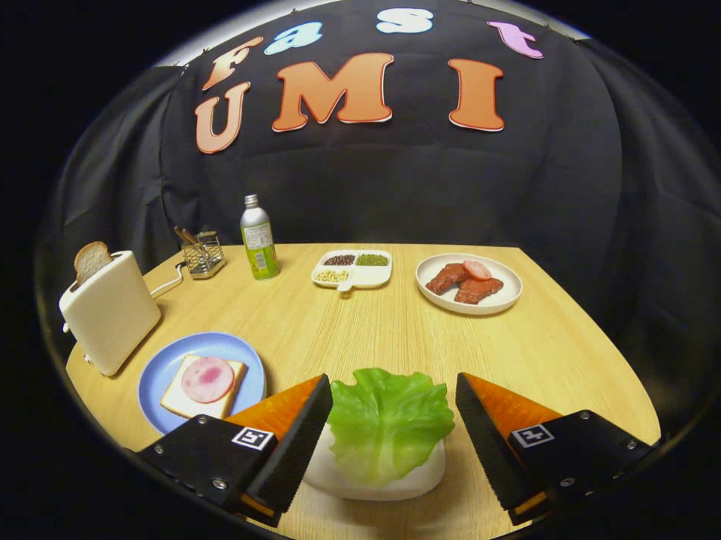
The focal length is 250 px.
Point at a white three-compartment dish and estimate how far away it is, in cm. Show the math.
Position in the image: (353, 268)
Endpoints: (312, 271), (392, 271)
Apparent size = 392 - 312 = 80 px
Real size ≈ 16.3 cm
Depth = focal length · real size / apparent size = 250 · 16.3 / 80 = 50.9 cm
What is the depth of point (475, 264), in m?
0.46
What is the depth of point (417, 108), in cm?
50.3
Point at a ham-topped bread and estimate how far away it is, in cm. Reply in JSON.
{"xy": [204, 386], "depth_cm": 18.8}
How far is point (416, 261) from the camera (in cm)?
56.2
